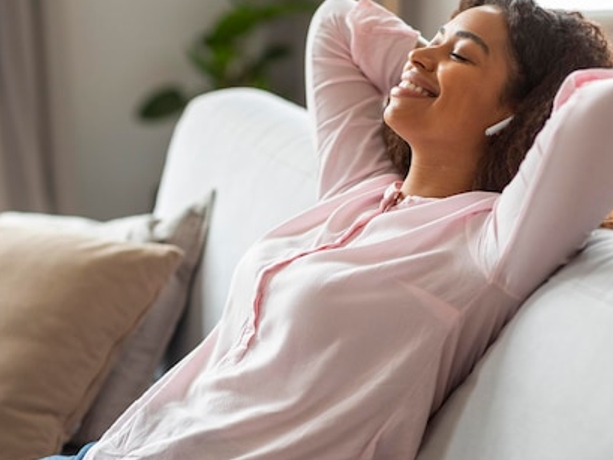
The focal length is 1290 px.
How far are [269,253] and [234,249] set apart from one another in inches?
16.8

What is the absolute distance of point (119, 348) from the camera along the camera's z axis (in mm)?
2130

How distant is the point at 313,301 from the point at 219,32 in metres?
2.13

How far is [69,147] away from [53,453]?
169 cm

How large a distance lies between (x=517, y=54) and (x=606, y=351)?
452 millimetres

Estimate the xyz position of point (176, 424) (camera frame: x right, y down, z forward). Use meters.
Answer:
(-0.16, 0.24, 1.59)

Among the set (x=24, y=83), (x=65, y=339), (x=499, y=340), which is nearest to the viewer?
(x=499, y=340)

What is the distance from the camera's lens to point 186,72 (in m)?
3.74

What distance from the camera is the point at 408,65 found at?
1.64 metres

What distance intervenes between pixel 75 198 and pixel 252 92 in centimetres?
130

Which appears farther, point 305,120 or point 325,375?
point 305,120

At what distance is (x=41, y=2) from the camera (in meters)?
3.48

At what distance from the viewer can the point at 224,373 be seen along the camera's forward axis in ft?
5.20

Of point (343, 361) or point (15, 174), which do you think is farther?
point (15, 174)

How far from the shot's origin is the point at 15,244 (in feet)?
7.23

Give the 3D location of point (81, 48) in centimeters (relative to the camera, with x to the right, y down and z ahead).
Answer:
(-63, -51, 363)

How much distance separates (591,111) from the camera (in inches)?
50.7

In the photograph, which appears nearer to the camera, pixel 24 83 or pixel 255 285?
pixel 255 285

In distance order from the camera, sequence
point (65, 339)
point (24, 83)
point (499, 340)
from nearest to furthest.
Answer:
point (499, 340) → point (65, 339) → point (24, 83)

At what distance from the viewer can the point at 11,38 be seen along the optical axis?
342 cm

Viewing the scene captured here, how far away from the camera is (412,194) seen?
5.42ft

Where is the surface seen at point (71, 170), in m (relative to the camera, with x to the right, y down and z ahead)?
(-0.66, -0.17, 3.60)

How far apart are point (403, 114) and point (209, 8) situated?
2191 mm
